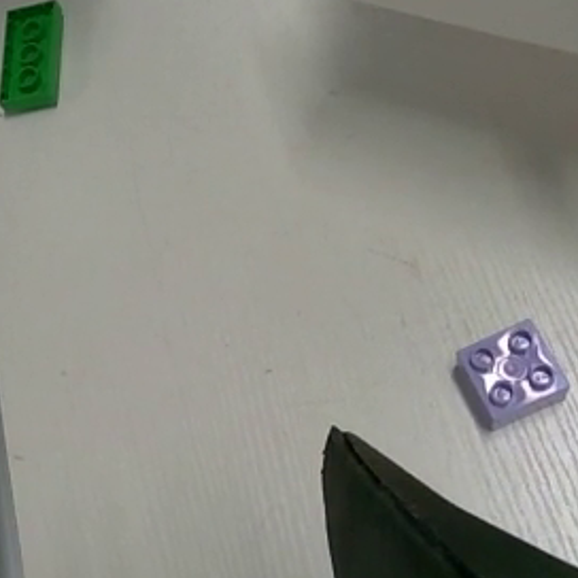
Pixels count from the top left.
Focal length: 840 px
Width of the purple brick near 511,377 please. 1.4 inches
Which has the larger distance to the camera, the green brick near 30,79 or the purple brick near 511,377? The green brick
